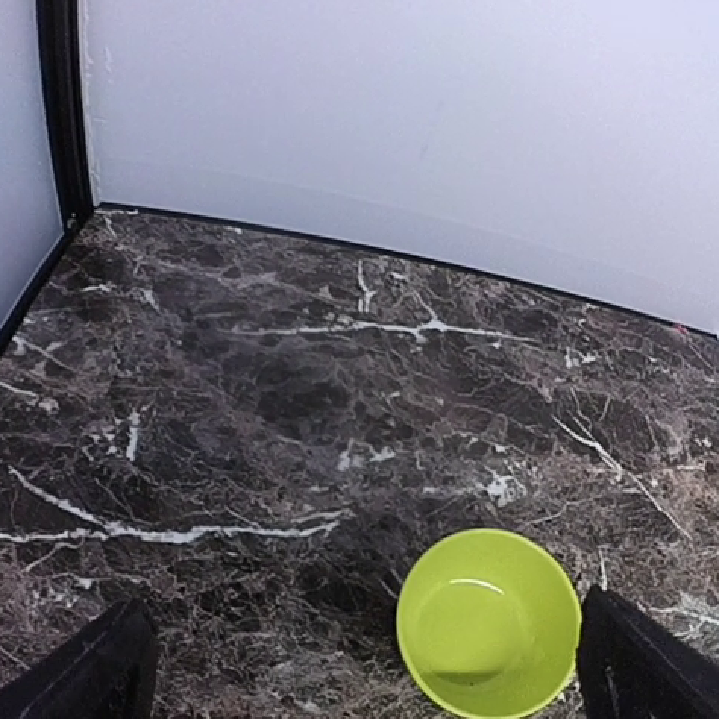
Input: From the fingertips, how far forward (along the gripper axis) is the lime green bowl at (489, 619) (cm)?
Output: 13.5 centimetres.
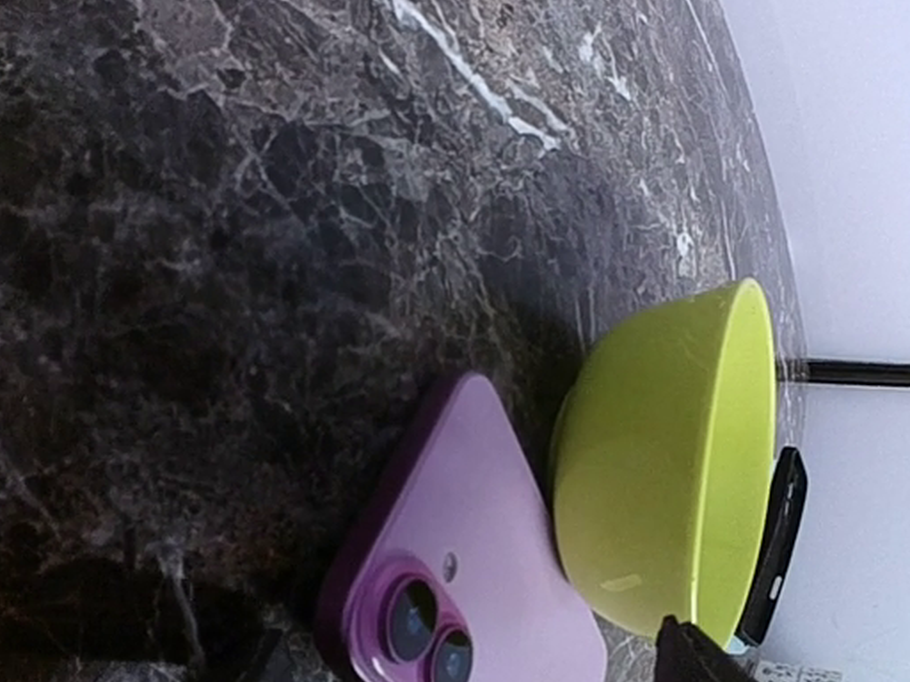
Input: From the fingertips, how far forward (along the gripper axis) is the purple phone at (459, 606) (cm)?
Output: 1.9 centimetres.
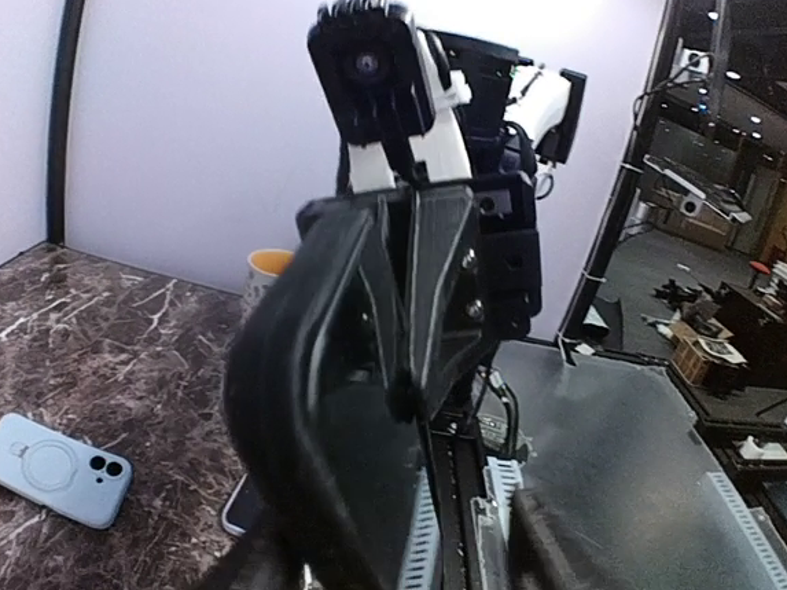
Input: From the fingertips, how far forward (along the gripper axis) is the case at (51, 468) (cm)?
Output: 15.3 centimetres.
